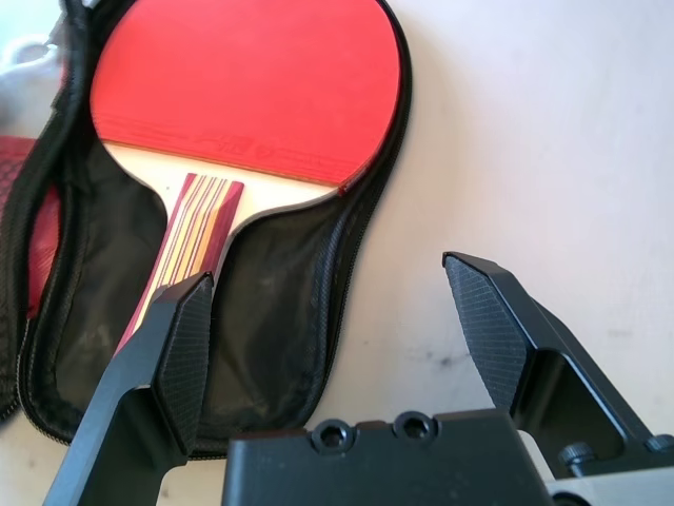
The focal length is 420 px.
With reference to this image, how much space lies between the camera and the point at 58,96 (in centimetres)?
19.8

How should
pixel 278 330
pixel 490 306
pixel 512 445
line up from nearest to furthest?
pixel 512 445, pixel 490 306, pixel 278 330

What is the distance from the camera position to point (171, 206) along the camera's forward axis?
176 mm

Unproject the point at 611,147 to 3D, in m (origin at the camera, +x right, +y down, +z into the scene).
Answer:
(0.140, -0.053, 0.204)

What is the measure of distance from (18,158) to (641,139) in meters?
0.307

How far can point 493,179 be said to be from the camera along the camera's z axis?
0.198m

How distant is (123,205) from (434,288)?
0.147 m

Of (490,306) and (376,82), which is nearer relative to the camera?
(490,306)

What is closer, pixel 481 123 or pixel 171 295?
pixel 171 295

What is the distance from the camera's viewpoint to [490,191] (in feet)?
0.645

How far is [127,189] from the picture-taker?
19.0cm

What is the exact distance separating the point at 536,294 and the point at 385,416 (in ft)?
0.280

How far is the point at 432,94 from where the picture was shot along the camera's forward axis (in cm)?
21.2

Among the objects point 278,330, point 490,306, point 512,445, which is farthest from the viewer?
point 278,330

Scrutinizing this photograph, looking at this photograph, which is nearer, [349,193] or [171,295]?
[171,295]

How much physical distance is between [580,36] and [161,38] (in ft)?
0.730

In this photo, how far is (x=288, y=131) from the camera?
0.189 meters

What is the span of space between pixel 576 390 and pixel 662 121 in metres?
0.204

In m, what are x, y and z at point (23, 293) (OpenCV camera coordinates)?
(-0.131, 0.017, 0.175)

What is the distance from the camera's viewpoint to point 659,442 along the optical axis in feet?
0.202

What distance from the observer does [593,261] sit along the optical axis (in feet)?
0.615

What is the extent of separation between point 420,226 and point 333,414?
92mm

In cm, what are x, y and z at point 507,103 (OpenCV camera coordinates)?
(9.0, -7.6, 21.0)
